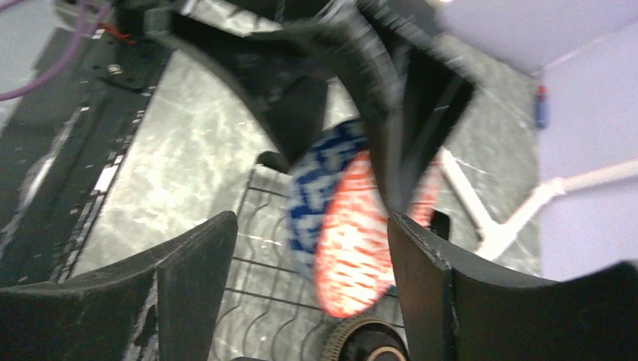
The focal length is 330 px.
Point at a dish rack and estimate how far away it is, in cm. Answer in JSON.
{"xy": [273, 326], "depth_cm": 40.9}
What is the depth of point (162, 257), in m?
0.090
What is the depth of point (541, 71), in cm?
74.6
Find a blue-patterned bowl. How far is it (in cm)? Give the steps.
Location: (320, 167)
Edge pixels: (292, 252), (341, 122)
Apparent size = √((341 − 292)² + (252 − 122)²) = 139 px
Real size ≈ 6.3 cm
Distance from the camera = focal length × real size / apparent size = 330 × 6.3 / 139 = 15.0 cm
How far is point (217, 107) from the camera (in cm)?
45.9
